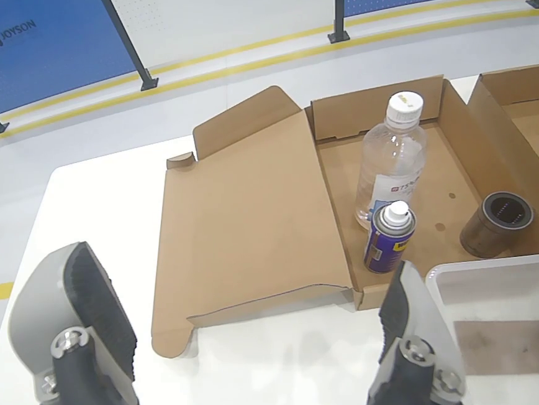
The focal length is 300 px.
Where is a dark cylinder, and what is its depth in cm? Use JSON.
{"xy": [493, 221], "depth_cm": 31.0}
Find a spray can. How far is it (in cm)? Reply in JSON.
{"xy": [390, 237], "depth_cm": 30.7}
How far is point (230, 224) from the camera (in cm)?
43.3
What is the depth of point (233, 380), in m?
0.358
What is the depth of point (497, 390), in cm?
29.4
